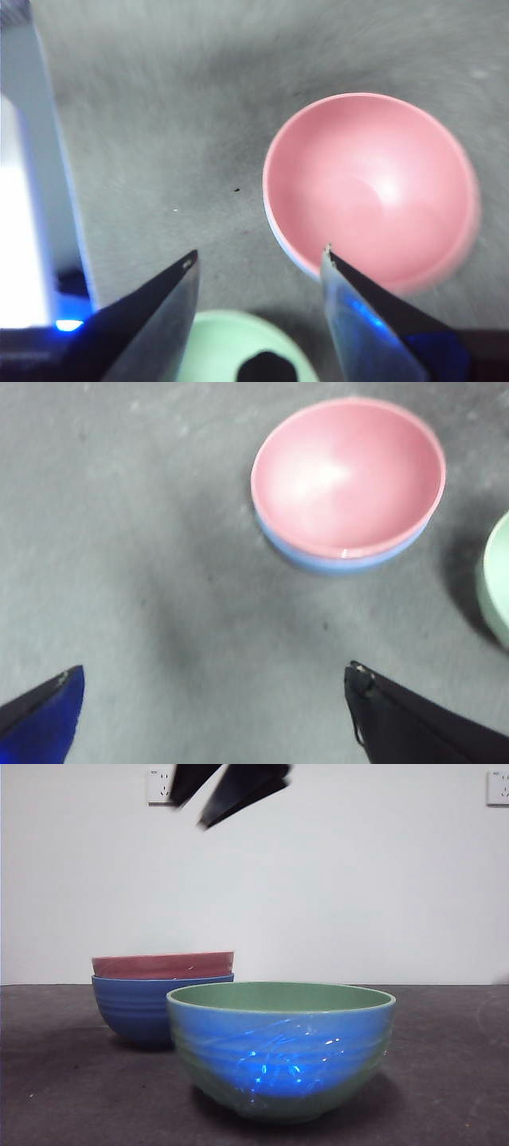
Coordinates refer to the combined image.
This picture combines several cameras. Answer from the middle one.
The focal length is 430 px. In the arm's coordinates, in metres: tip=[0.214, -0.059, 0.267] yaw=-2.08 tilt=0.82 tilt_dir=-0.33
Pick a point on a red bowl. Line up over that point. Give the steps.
Red bowl: pixel (348, 472)
Spot straight below the gripper: (274, 752)
Offset right in the picture: about 0.092 m
Offset up in the picture: about 0.258 m
Picture right, in the arm's axes = (cos(yaw), sin(yaw)) = (cos(-2.08), sin(-2.08)) = (-0.487, -0.873)
Picture up, in the arm's axes = (-sin(yaw), cos(yaw)) = (0.873, -0.487)
Move = offset right * picture right + offset up * picture up = 0.092 * (-0.487, -0.873) + 0.258 * (0.873, -0.487) = (0.180, -0.206) m
Goal = tip + move = (0.214, -0.059) + (0.180, -0.206) = (0.394, -0.265) m
Length of the move = sqrt(0.180^2 + (-0.206)^2) = 0.274 m
Lined up before moving (within 0.02 m)? 0.274 >= 0.02, so no
